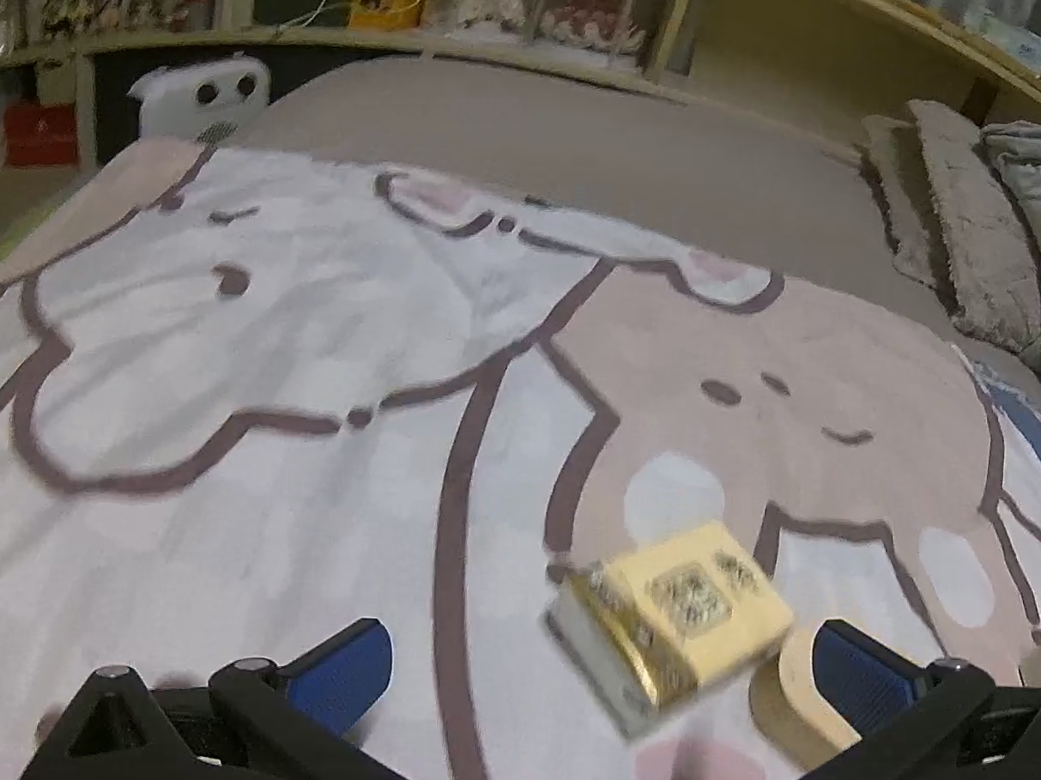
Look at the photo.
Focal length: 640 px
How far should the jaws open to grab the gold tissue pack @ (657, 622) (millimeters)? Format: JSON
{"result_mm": 51}

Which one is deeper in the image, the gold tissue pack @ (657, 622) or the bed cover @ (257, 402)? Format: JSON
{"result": "bed cover"}

